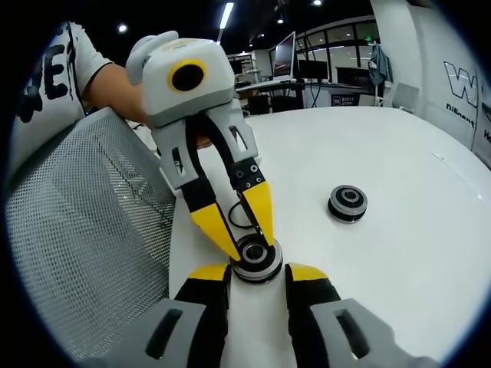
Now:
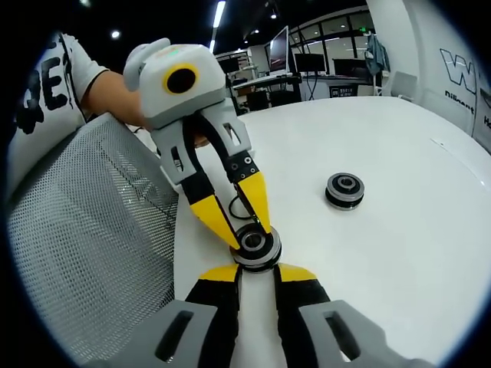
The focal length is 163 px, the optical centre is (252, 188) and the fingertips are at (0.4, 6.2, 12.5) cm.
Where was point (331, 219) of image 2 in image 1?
[333, 231]
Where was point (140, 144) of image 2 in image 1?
[138, 141]
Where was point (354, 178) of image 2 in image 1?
[358, 191]
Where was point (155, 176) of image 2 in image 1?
[153, 176]
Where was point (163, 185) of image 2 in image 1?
[160, 186]
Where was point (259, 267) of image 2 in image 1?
[260, 279]
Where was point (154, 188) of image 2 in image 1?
[151, 188]
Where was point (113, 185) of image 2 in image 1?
[109, 183]
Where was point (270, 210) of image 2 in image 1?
[274, 222]
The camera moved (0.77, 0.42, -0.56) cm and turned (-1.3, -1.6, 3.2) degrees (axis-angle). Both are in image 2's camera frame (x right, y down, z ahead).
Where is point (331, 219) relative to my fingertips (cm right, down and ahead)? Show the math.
In image 1: (333, 231)
Lens distortion: too large to triangulate
Estimated depth: about 14.4 cm
Right of the camera: about 7.6 cm
Down from the camera: about 3.1 cm
From the fingertips = (right, down, depth) - fingertips = (7.6, 3.1, 14.4) - (0.4, 6.2, 12.5) = (7.2, -3.1, 1.9) cm
Between the fingers? no
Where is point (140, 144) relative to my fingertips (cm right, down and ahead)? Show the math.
In image 1: (138, 141)
Lens distortion: too large to triangulate
Estimated depth: about 21.7 cm
Right of the camera: about -18.9 cm
Down from the camera: about -7.4 cm
From the fingertips = (right, down, depth) - fingertips = (-18.9, -7.4, 21.7) - (0.4, 6.2, 12.5) = (-19.3, -13.6, 9.2) cm
Between the fingers? no
